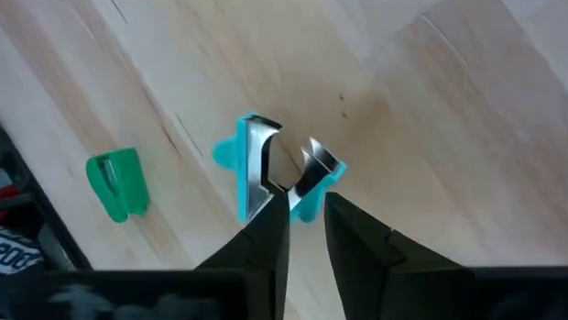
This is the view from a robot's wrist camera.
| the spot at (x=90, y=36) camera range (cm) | 16.0 |
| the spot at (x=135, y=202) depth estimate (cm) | 16.4 |
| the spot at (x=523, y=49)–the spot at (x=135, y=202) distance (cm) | 18.1 |
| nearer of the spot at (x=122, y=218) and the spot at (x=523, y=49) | spot at (x=523, y=49) |
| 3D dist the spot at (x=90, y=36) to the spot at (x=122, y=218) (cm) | 10.0 |
